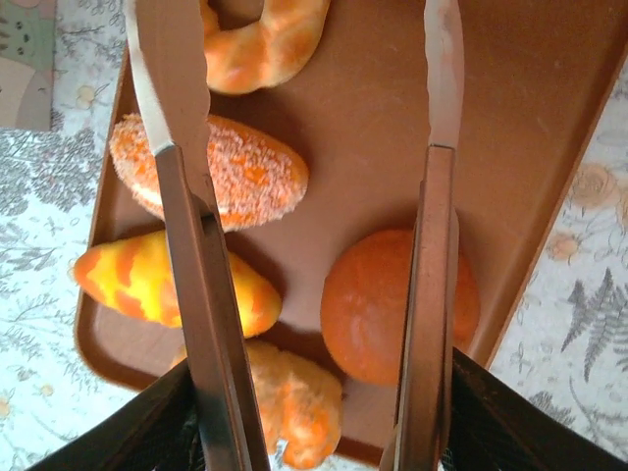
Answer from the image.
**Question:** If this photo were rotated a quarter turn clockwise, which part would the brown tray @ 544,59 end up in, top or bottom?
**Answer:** bottom

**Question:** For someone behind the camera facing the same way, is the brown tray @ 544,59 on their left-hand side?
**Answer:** no

